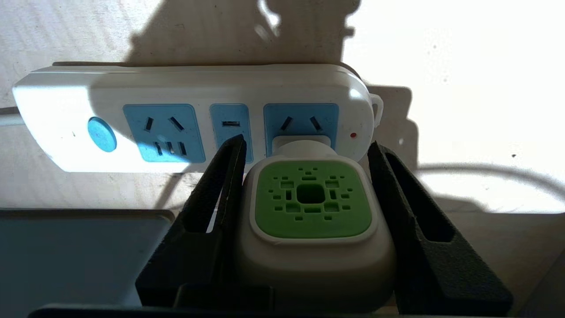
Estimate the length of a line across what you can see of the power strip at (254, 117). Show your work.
Real span ≈ 20.5 cm
Endpoints: (23, 119), (380, 117)
Span in pixels = √((380 − 23)² + (119 − 117)²) = 357 px
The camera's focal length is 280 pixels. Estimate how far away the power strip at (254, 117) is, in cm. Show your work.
Depth = focal length × real span ÷ span in pixels = 280 × 20.5 ÷ 357 = 16.1 cm
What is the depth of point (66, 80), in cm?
15.0
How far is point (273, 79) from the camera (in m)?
0.144
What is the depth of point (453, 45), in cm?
15.9
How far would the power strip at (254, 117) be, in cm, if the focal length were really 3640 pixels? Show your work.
Depth = focal length × real span ÷ span in pixels = 3640 × 20.5 ÷ 357 = 209.0 cm
